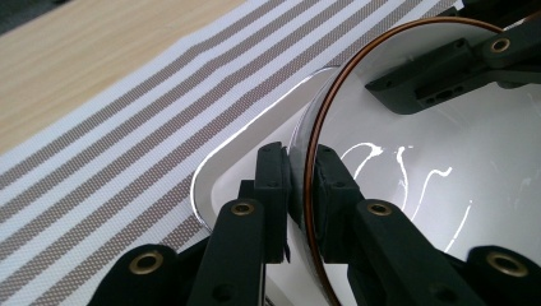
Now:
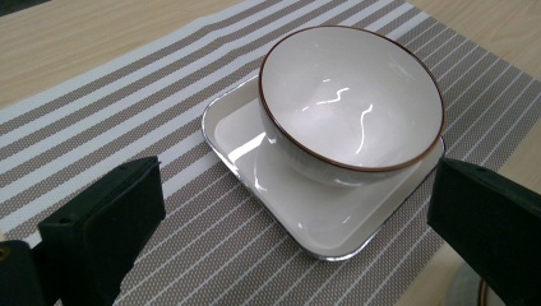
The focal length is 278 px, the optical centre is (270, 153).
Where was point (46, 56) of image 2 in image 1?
[6, 106]
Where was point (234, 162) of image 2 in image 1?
hidden
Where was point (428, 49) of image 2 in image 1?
hidden
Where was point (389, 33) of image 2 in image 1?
hidden
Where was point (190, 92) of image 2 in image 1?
[179, 139]
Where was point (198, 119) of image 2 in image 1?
[190, 176]
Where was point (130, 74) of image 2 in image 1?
[106, 121]
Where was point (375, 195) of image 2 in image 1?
hidden
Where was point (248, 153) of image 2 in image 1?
hidden
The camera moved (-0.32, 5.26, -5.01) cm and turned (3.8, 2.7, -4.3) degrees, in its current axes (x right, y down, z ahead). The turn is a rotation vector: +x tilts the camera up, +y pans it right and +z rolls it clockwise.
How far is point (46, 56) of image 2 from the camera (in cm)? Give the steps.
In image 1: (6, 106)
Lens distortion: small
With the camera's turn undone = (6, 106) rotated by (-3.8, -2.7, 4.3) degrees = (-13, 102)
Disparity in x = -13 − 46 = -59 px
Pixels from centre = -13 − 270 = -283 px
Depth = (focal length × move right − pixels from centre × move ahead) / disparity = (278 × (-0.32) − (-283) × (-5.01)) / (-59) = (-88.96 − 1417.83) / (-59) = -1506.79 / (-59) = 25.5 cm
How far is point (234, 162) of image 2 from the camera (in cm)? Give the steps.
In image 1: hidden, so can't triangulate
Estimated depth ≈ 21.4 cm
